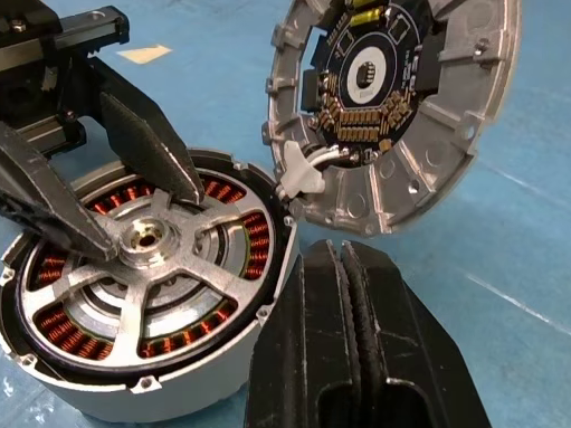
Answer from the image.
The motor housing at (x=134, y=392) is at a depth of 10.7 cm.
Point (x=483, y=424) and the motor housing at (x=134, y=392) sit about 8.2 cm from each other.
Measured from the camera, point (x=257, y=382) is 6.1 cm away.
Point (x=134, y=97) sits 15.5 cm from the camera.
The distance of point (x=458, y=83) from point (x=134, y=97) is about 10.9 cm.
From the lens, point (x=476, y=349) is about 14.5 cm away.
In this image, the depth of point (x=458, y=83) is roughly 9.7 cm.
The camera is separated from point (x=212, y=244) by 13.7 cm.
